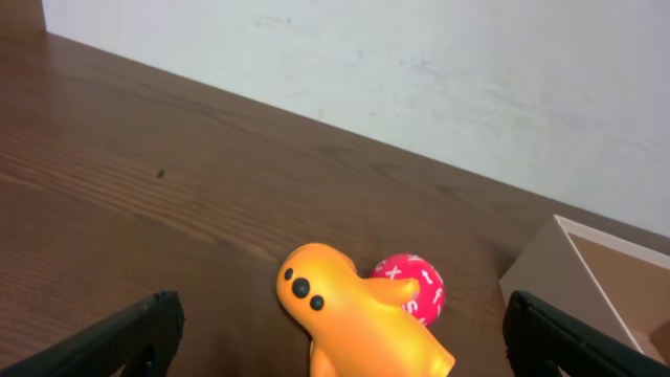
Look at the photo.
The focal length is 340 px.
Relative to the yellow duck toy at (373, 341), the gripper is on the left.
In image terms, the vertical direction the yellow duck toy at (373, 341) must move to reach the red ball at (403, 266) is up.
